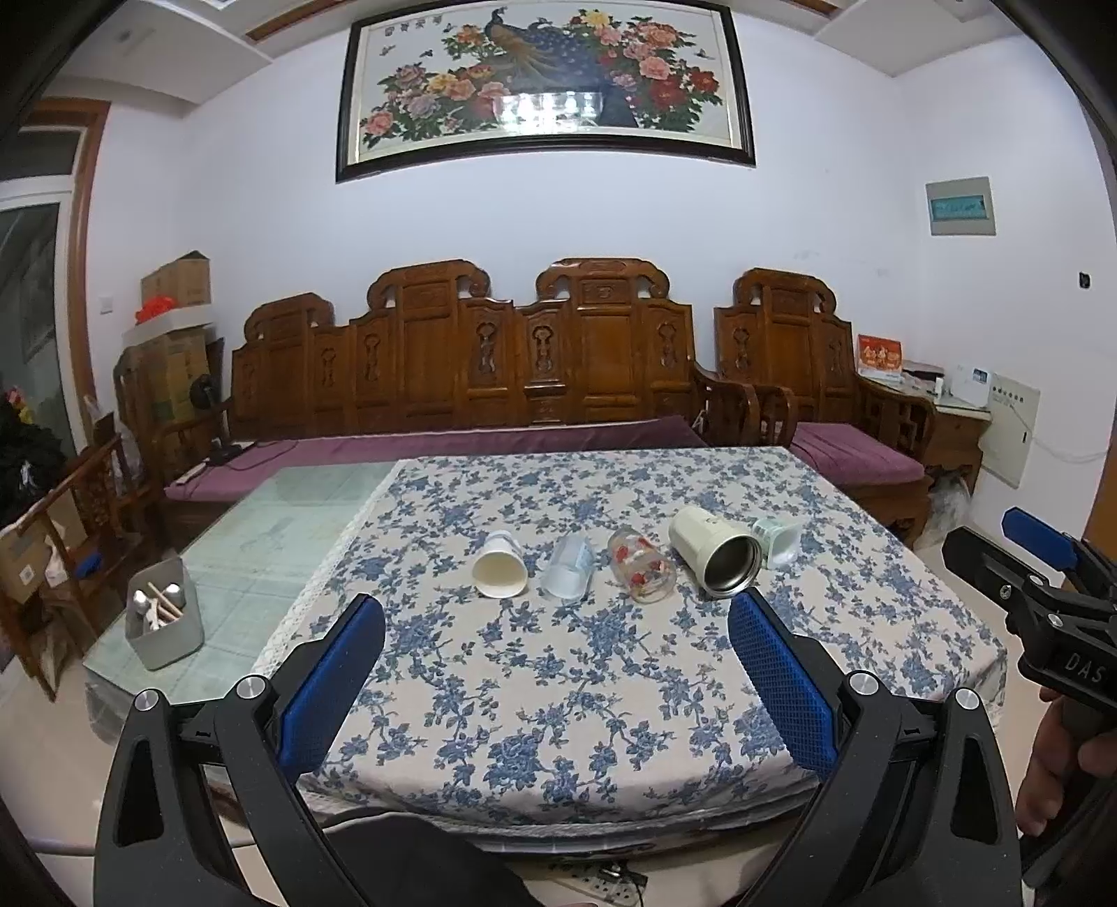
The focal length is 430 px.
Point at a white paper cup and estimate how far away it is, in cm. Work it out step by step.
Position in the image: (498, 568)
Opposite edges: (472, 570), (522, 559)
Apparent span = √((522 − 472)² + (570 − 559)²) = 51 px
Real span ≈ 6.6 cm
Depth = focal length × real span ÷ apparent span = 430 × 6.6 ÷ 51 = 55.6 cm
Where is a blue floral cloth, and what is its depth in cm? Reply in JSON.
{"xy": [525, 716], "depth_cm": 37.0}
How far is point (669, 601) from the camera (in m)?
0.524
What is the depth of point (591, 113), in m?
1.311
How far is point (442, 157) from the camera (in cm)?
138.4
